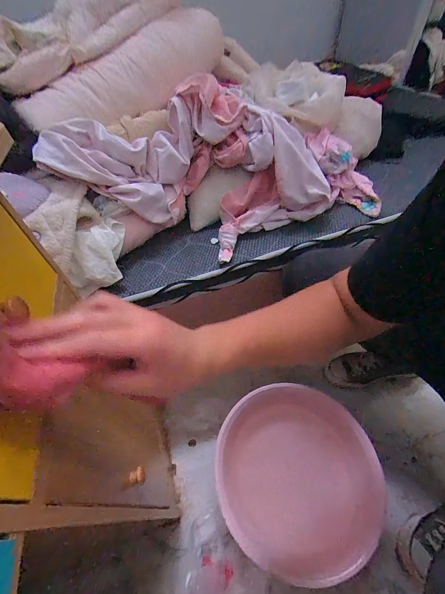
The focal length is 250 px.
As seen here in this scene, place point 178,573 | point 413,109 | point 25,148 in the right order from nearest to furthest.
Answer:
point 25,148
point 178,573
point 413,109

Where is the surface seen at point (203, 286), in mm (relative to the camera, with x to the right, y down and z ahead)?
(-45, -24, 608)

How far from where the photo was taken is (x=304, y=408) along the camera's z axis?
0.74 meters

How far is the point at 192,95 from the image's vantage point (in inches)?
24.39

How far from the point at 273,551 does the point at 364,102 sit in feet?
4.01

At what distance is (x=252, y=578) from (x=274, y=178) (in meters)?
0.90

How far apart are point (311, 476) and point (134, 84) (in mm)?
1136

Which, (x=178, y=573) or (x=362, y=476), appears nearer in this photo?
(x=178, y=573)

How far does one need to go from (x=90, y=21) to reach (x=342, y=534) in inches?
51.27

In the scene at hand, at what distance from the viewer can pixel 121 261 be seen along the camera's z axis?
23.16 inches

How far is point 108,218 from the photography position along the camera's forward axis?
1.881ft

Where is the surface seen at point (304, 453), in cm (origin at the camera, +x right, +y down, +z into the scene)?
(22.3, 42.6, 68.8)

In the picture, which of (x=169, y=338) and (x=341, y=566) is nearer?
(x=169, y=338)

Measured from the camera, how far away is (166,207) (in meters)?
0.64

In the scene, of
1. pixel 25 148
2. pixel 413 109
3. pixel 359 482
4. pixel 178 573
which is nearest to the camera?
pixel 25 148

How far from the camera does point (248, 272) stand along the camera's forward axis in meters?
0.62

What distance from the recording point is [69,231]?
508 mm

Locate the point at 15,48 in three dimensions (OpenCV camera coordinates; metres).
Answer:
(-0.443, -0.532, 0.542)

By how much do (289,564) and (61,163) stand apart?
0.93 metres

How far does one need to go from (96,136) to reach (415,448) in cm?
108.1

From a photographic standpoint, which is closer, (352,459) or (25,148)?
(25,148)

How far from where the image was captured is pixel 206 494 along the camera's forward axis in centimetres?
65.6

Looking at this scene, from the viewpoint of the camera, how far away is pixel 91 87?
0.61 metres
